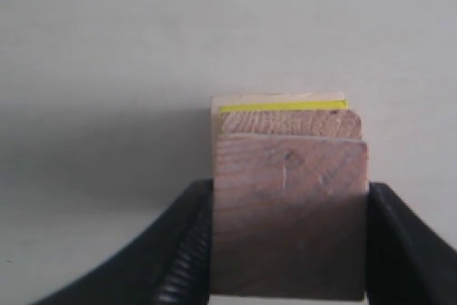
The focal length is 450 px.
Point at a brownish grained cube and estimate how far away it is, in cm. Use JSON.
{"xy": [282, 186], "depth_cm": 10.8}
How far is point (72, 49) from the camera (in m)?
0.337
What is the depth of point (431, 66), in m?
0.346
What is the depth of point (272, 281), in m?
0.072
